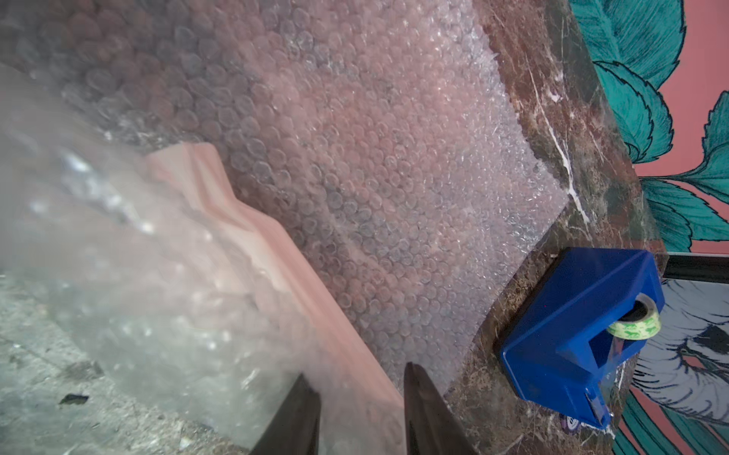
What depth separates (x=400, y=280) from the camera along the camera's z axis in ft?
0.595

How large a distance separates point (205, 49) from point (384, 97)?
0.342ft

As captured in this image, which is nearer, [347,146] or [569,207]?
[347,146]

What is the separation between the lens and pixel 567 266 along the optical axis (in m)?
0.260

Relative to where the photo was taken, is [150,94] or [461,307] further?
[461,307]

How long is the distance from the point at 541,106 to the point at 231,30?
286 mm

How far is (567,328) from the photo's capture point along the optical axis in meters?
0.209

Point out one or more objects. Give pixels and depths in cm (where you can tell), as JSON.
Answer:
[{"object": "white fluted vase", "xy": [253, 236]}, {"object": "flat bubble wrap sheet", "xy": [394, 157], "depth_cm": 17.6}, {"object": "blue tape dispenser", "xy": [572, 326], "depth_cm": 20.8}]

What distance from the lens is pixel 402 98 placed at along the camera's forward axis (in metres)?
0.179

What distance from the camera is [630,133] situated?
0.373 meters

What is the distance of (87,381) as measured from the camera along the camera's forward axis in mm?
110

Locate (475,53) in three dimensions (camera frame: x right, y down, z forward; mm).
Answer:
(97, -142, 215)

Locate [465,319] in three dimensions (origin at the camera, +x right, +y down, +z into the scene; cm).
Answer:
(8.7, 6.6, 21.2)

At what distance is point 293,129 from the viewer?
0.148 m

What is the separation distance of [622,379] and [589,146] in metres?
0.315

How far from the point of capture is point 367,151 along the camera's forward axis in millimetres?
168

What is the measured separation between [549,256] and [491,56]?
193 mm

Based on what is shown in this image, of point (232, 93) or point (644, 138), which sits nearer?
point (232, 93)
